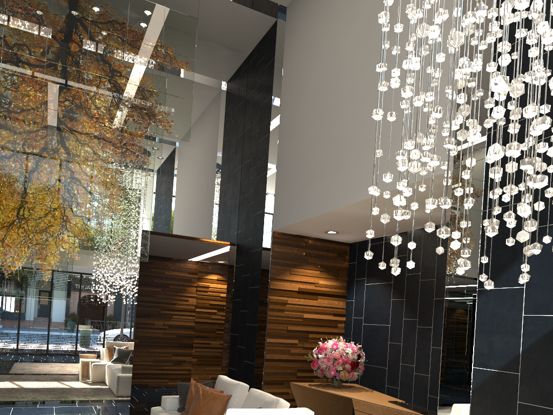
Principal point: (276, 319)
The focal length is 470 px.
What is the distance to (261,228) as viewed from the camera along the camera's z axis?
269 inches

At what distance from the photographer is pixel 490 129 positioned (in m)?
3.31

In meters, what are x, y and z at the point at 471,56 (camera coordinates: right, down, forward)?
(1.47, -1.97, 3.50)

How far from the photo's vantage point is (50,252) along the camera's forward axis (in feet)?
18.5

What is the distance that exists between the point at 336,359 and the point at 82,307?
3683 mm

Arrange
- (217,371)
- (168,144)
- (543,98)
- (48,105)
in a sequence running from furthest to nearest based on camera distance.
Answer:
(217,371), (168,144), (48,105), (543,98)

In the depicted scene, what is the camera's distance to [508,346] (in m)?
3.07

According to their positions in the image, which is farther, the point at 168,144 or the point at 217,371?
the point at 217,371

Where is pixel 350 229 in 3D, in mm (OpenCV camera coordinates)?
(960, -1165, 6065)

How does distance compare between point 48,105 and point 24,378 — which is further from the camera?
point 24,378

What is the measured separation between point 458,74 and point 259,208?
554cm

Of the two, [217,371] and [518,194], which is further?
[217,371]

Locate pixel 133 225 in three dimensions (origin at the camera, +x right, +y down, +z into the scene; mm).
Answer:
(-1869, -1229, 6070)

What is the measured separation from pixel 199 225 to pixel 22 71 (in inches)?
117

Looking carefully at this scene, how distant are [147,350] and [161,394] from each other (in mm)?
1290

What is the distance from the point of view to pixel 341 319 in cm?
698

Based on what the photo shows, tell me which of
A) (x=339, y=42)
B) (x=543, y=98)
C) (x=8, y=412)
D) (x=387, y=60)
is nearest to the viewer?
(x=543, y=98)

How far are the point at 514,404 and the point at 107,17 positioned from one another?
20.9 ft

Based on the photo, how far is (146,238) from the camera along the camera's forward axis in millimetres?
6150

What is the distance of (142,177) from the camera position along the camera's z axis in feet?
20.0

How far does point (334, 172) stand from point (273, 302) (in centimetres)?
206

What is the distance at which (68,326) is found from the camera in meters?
6.60

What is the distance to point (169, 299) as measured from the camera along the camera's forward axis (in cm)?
1015
